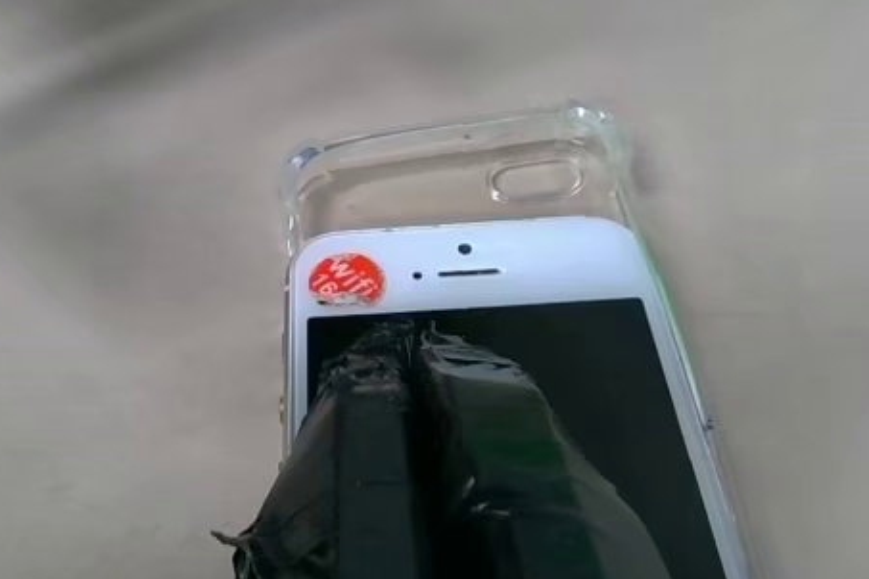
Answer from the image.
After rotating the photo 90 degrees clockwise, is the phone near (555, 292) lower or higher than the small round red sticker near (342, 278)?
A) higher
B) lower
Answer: B)
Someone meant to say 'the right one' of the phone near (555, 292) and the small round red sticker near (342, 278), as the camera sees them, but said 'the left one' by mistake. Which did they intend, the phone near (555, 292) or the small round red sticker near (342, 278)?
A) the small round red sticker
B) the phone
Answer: B)
